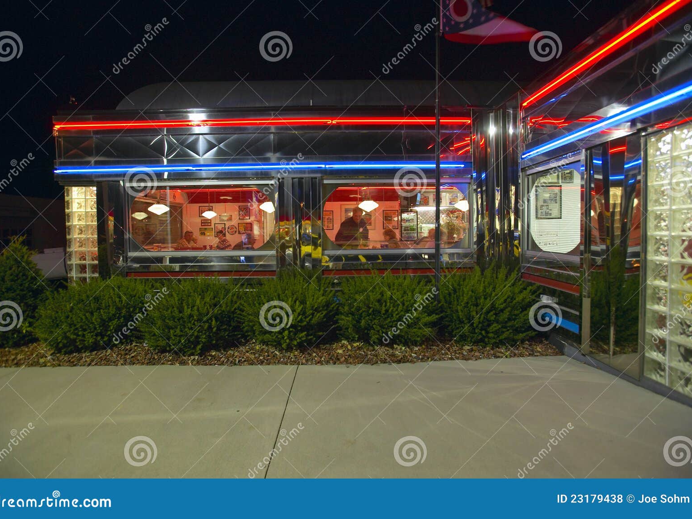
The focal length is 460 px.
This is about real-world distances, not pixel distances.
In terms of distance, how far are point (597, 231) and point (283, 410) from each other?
3.61 m

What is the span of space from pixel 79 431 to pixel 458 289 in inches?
165

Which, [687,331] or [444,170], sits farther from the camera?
[444,170]

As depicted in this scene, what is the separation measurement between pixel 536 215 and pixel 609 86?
6.86 ft

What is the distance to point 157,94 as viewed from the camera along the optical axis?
7298 mm

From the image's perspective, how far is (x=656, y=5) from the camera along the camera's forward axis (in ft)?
12.7

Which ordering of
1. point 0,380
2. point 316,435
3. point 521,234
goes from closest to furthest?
point 316,435
point 0,380
point 521,234

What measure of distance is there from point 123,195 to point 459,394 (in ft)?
18.2

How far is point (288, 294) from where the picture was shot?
5445 millimetres

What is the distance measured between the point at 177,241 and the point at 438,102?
4.33 m

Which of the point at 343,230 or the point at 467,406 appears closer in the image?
the point at 467,406

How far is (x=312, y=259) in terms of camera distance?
21.9 ft

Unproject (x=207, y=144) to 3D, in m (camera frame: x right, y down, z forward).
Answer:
(-2.04, -1.70, 6.72)

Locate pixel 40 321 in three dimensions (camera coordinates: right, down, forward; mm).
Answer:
(-3617, 739, 5393)

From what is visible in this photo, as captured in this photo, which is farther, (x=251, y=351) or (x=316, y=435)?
(x=251, y=351)

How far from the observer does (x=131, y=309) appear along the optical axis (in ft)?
18.3

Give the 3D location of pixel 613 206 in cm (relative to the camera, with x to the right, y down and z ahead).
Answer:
(260, -51, 445)

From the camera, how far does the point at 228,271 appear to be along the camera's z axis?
6.80 metres

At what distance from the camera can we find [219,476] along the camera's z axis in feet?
9.60

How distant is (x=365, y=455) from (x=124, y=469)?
1594 millimetres

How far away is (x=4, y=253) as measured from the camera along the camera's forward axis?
587 centimetres

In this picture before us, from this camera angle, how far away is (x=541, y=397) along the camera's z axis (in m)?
4.05

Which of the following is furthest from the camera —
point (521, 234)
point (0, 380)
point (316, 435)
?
point (521, 234)
